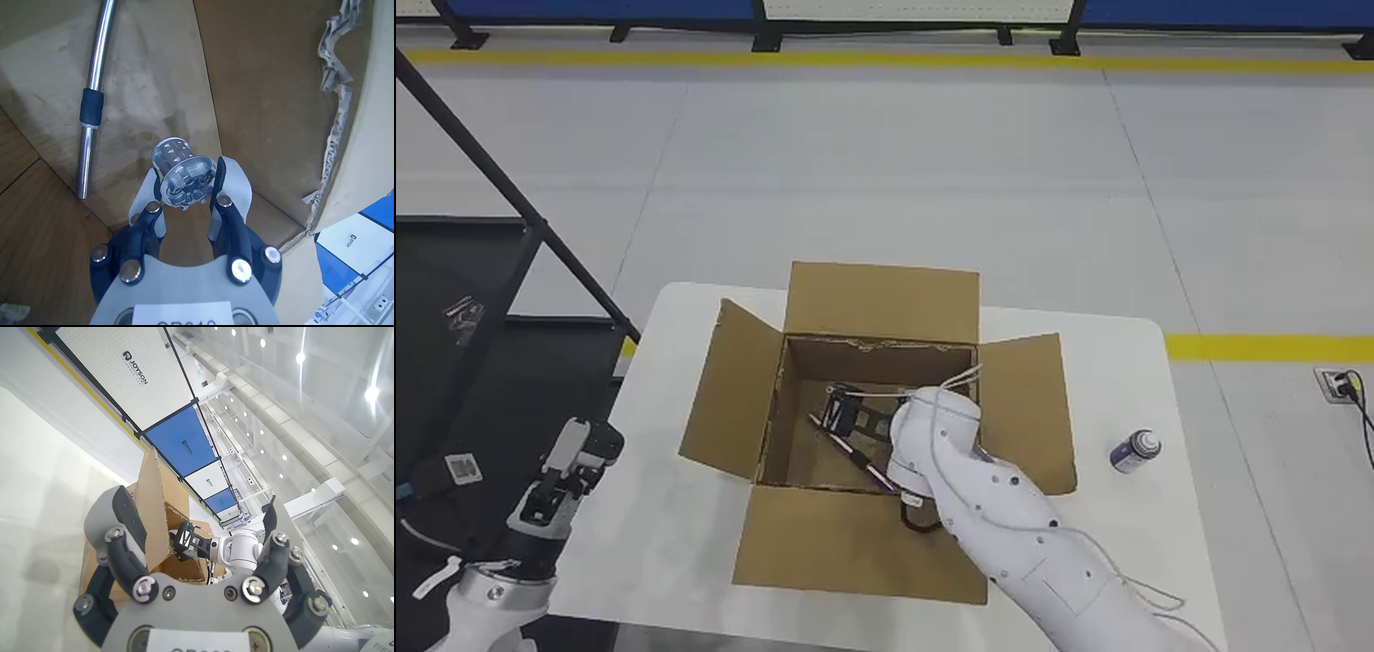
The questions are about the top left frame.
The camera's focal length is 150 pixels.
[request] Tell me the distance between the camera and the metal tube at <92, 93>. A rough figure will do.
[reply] approx. 14 centimeters
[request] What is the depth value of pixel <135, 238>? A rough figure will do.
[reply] approx. 7 centimeters
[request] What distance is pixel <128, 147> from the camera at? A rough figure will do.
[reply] approx. 19 centimeters
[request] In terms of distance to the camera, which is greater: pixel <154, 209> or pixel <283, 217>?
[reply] pixel <283, 217>
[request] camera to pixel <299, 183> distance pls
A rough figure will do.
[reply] approx. 14 centimeters
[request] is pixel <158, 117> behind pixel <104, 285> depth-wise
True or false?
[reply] true
